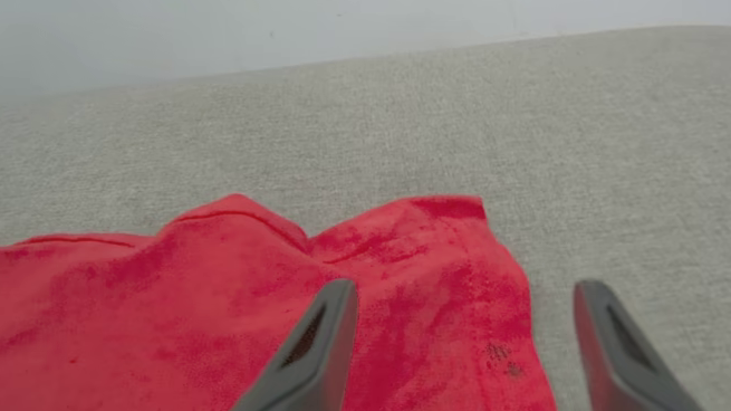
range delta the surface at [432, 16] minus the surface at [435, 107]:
25 centimetres
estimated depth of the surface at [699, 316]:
15 centimetres
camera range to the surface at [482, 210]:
19 centimetres
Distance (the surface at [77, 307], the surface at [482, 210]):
13 centimetres
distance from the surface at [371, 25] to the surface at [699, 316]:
45 centimetres
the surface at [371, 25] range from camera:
55 centimetres
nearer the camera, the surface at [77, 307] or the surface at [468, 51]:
the surface at [77, 307]
